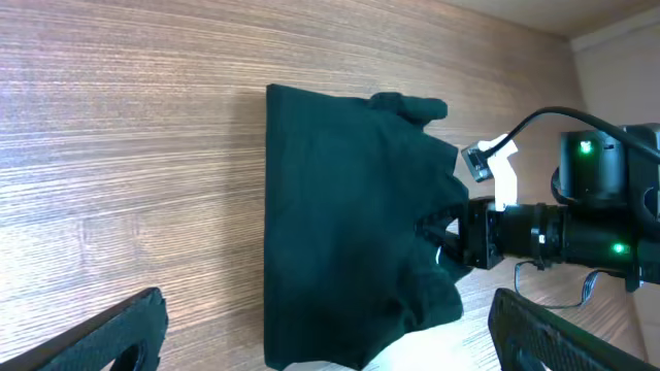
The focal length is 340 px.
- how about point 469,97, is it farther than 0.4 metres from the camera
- yes
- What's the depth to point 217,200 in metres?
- around 0.313 metres
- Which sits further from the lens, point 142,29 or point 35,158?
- point 142,29
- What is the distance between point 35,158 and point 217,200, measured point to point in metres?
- around 0.137 metres
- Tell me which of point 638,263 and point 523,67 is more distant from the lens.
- point 523,67
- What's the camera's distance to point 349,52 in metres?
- around 0.424 metres
